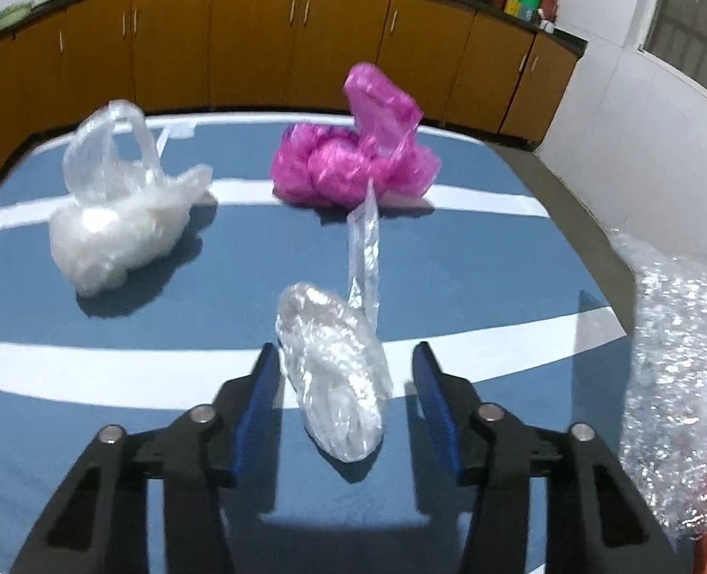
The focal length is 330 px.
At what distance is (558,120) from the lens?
1.520 m

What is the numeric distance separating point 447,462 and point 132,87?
5.661ft

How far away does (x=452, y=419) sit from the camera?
7.9 centimetres

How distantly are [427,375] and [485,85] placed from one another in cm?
179.1

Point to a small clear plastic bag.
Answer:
[336, 366]

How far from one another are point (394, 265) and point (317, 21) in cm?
140.5

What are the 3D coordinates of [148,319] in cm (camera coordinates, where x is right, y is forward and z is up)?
(-10.1, 13.8, -1.7)

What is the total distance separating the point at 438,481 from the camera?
0.117m

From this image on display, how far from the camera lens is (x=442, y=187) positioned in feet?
0.851

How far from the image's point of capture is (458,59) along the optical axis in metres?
1.250

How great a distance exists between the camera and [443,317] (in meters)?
0.173

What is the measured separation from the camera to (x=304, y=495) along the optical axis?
106 millimetres

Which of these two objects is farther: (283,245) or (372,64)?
(372,64)

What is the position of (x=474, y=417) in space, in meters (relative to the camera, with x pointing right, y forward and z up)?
(0.032, 0.077, -0.034)

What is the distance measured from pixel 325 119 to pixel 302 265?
21.1cm

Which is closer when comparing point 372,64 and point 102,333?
point 102,333

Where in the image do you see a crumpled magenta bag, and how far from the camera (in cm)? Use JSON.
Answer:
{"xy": [355, 158], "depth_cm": 18.6}

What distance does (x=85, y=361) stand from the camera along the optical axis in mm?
115

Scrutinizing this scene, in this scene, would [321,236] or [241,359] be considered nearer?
[241,359]
